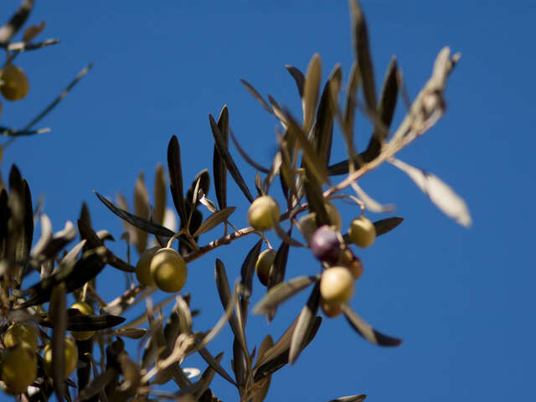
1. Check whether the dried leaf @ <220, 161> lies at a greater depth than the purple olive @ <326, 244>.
yep
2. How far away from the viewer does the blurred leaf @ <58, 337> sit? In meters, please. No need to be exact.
Somewhere near 0.44 m.
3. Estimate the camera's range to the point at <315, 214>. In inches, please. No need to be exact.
The depth is 18 in.
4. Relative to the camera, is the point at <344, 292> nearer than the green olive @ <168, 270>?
yep
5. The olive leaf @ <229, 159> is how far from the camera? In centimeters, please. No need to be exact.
It's about 54 cm away.
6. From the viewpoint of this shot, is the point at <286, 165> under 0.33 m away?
nope
